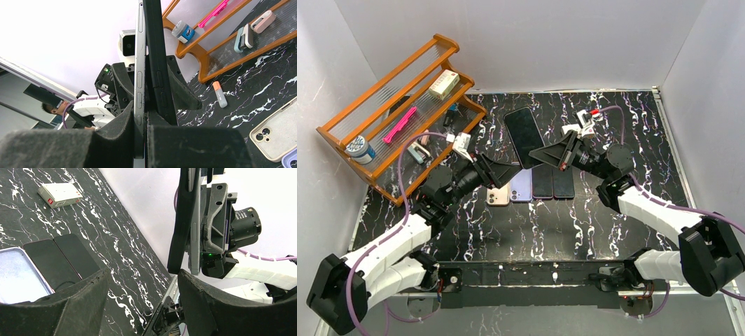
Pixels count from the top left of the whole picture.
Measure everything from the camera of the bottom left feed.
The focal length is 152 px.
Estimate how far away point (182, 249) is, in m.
0.132
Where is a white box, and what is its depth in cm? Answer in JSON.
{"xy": [59, 194], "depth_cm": 41.6}
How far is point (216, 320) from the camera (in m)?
0.068
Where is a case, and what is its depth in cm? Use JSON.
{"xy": [50, 259], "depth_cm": 33.6}
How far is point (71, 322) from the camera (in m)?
0.073
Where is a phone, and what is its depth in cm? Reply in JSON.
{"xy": [194, 220], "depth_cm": 11.7}
